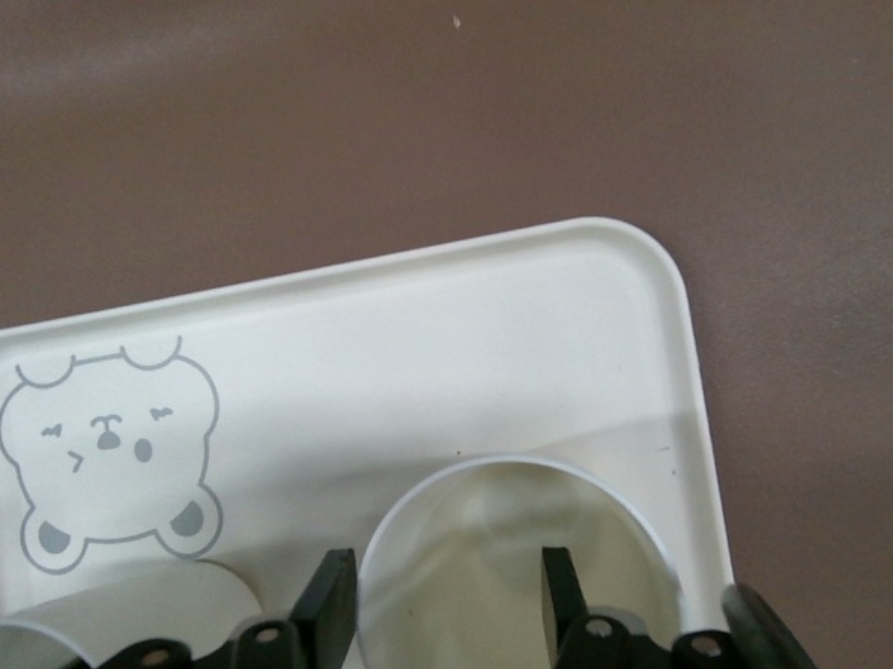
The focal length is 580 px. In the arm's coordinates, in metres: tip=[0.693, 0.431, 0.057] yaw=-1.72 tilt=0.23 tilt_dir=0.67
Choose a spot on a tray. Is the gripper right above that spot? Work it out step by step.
Tray: pixel (262, 414)
Going straight down, the gripper lands at: (472, 538)
Gap right in the image ≈ -0.087 m
Gap up in the image ≈ 0.043 m
Image right, in the arm's axes = (cos(yaw), sin(yaw)) = (cos(-1.72), sin(-1.72)) = (-0.149, -0.989)
Image up, in the arm's axes = (-sin(yaw), cos(yaw)) = (0.989, -0.149)
Move = gap right × image right + gap up × image up = -0.087 × (-0.149, -0.989) + 0.043 × (0.989, -0.149) = (0.055, 0.080) m
Target = tip + move = (0.693, 0.431) + (0.055, 0.080) = (0.748, 0.511) m
Distance to move = √(0.055² + 0.080²) = 0.097 m
Lined up (within 0.02 m)? 0.097 ≥ 0.02, so no
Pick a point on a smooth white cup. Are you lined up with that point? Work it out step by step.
Smooth white cup: pixel (448, 585)
Going straight down, the gripper lands at: (472, 538)
Gap right in the image ≈ -0.004 m
Gap up in the image ≈ -0.011 m
Image right, in the arm's axes = (cos(yaw), sin(yaw)) = (cos(-1.72), sin(-1.72)) = (-0.149, -0.989)
Image up, in the arm's axes = (-sin(yaw), cos(yaw)) = (0.989, -0.149)
Move = gap right × image right + gap up × image up = -0.004 × (-0.149, -0.989) + (-0.011) × (0.989, -0.149) = (-0.010, 0.006) m
Target = tip + move = (0.693, 0.431) + (-0.010, 0.006) = (0.683, 0.437) m
Distance to move = √((-0.010)² + 0.006²) = 0.012 m
Lined up (within 0.02 m)? 0.012 < 0.02, so yes
